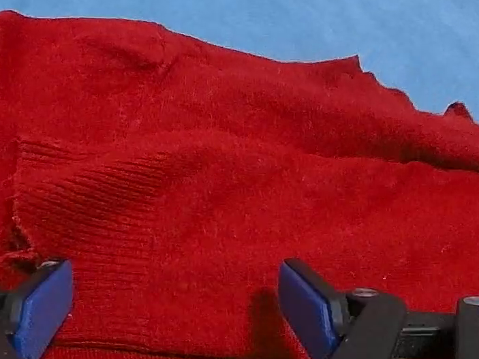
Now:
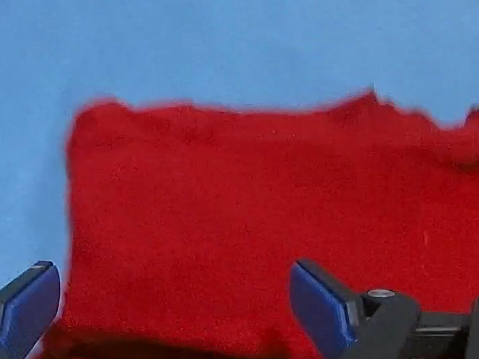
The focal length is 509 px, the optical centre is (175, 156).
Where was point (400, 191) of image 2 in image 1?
[378, 171]
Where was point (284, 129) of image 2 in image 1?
[260, 76]
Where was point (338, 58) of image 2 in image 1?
[320, 21]
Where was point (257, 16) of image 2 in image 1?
out of view
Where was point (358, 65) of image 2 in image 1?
[340, 33]
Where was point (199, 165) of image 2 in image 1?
[161, 95]
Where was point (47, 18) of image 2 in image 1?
out of view
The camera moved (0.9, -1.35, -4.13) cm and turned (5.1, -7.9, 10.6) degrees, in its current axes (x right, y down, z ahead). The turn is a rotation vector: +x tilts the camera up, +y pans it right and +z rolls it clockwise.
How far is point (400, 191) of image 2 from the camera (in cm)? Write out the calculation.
Match in image 1: (378, 171)
Lens distortion: too large to triangulate
Estimated depth ≈ 26.2 cm
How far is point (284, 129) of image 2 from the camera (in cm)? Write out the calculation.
Match in image 1: (260, 76)
Lens distortion: small
With the camera's turn undone = (260, 76) rotated by (-5.1, 7.9, -10.6) degrees = (320, 99)
Parallax in x = 320 - 284 = 36 px
Pixels from centre = 320 - 175 = 145 px
Depth = (focal length × move right - pixels from centre × move ahead) / parallax = (509 × 0.9 - 145 × (-4.13)) / 36 = (458.1 - (-598.85)) / 36 = 1056.95 / 36 = 29.4 cm
